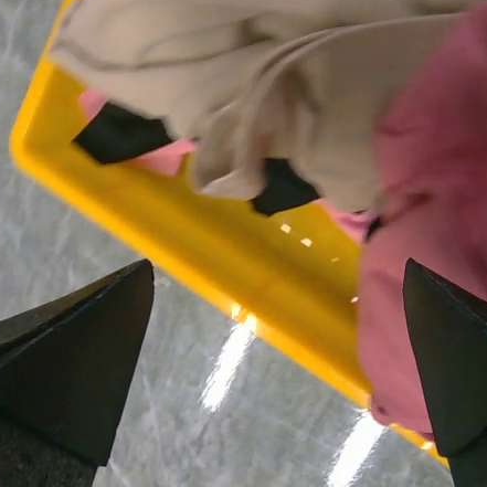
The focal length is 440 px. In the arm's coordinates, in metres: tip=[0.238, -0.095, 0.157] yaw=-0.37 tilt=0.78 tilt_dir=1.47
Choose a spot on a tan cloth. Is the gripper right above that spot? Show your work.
Tan cloth: at (272, 56)
Where the gripper would land: (339, 221)
Gap right in the image ≈ -0.008 m
Gap up in the image ≈ 0.077 m
Image right, in the arm's axes = (cos(yaw), sin(yaw)) = (cos(-0.37), sin(-0.37)) = (0.932, -0.362)
Image up, in the arm's axes = (-sin(yaw), cos(yaw)) = (0.362, 0.932)
Move = gap right × image right + gap up × image up = -0.008 × (0.932, -0.362) + 0.077 × (0.362, 0.932) = (0.020, 0.075) m
New position = tip + move = (0.238, -0.095) + (0.020, 0.075) = (0.258, -0.020) m
Length of the move = √(0.020² + 0.075²) = 0.078 m
Lined up (within 0.02 m)? 0.078 ≥ 0.02, so no
